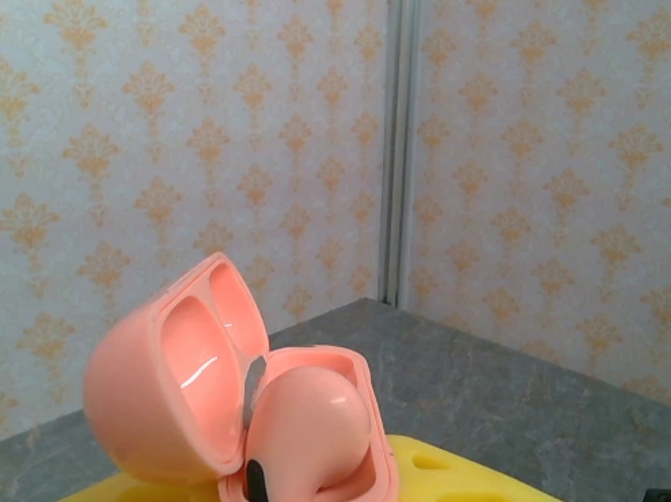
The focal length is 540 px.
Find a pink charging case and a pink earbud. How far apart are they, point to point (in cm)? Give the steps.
Pink charging case: at (166, 373), depth ≈ 6.2 cm
Pink earbud: at (307, 438), depth ≈ 7.1 cm
Gap in the image plane ≈ 1.9 cm
Depth gap = 7.1 - 6.2 = 0.9 cm
Distance = √(gap in the image plane² + depth gap²) = √(1.9² + 0.9²) = 2.1 cm
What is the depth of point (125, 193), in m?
0.586
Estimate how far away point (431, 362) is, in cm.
70.4
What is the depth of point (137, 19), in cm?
55.0
